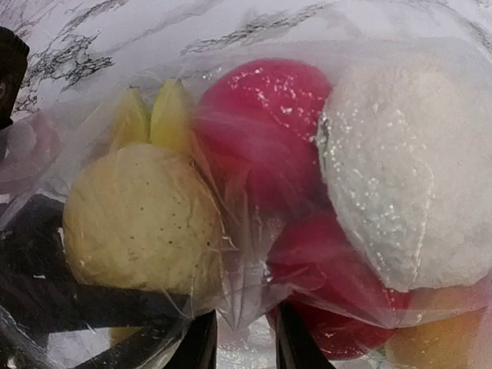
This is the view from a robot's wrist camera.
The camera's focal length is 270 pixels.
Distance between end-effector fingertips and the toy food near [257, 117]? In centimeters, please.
about 7.9 centimeters
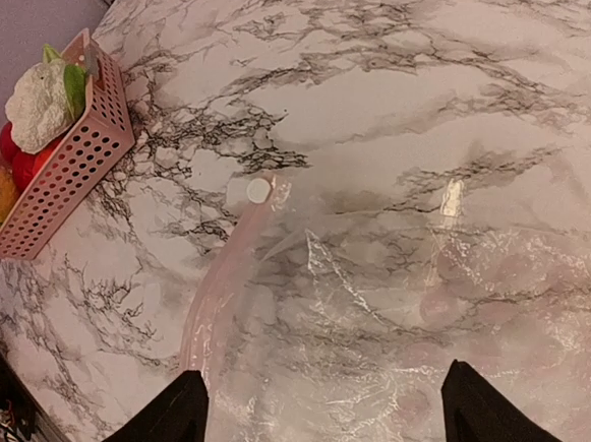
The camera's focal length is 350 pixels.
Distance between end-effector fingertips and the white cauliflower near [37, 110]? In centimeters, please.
about 38.8 centimeters
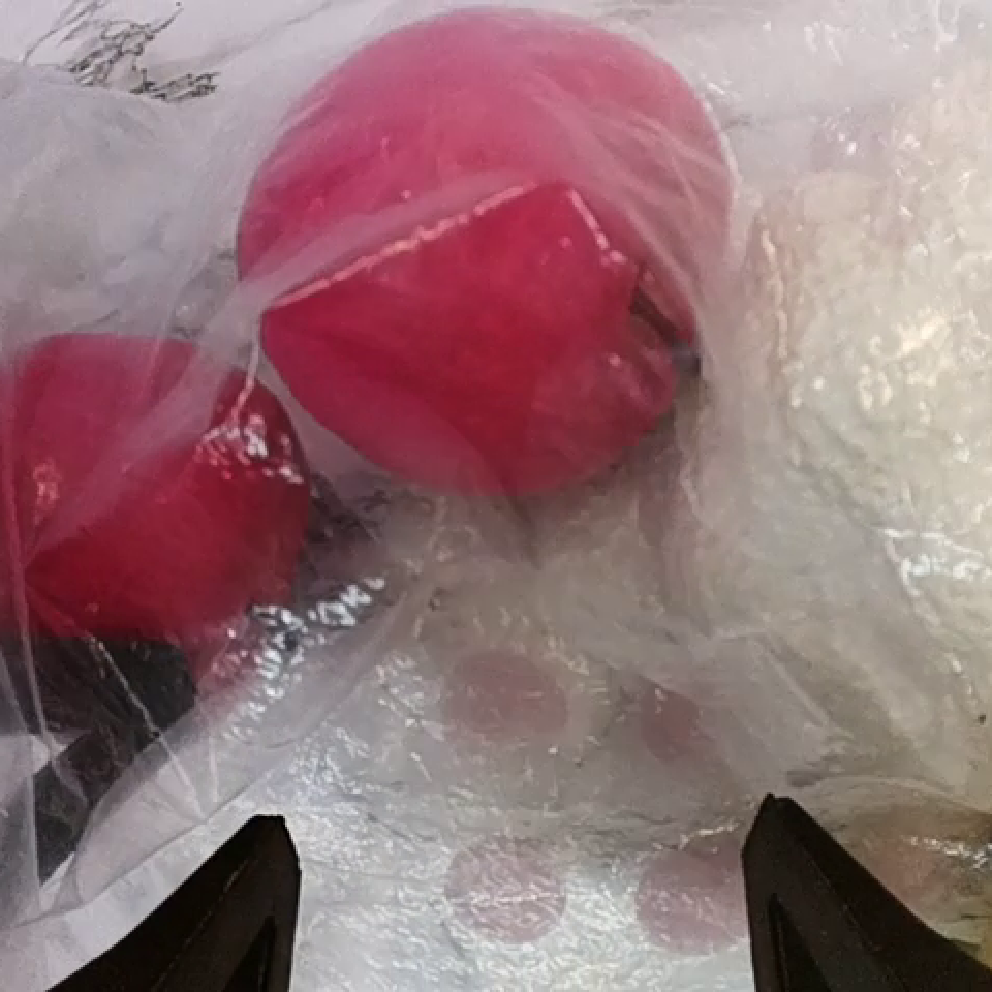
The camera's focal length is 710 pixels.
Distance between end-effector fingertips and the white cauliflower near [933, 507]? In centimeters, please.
about 7.1 centimeters
